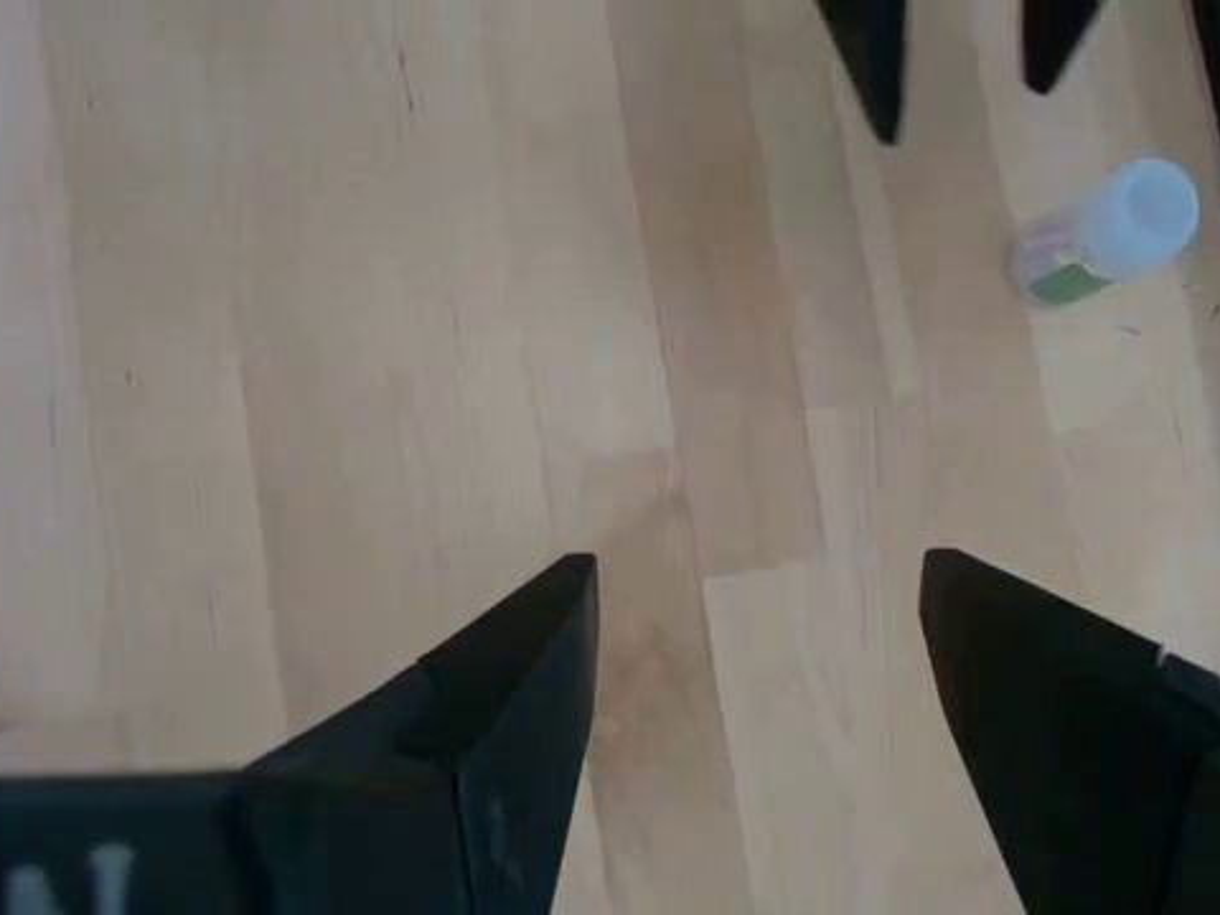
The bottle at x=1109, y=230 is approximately 3.1 centimetres in width.
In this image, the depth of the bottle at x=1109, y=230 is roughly 26.4 centimetres.
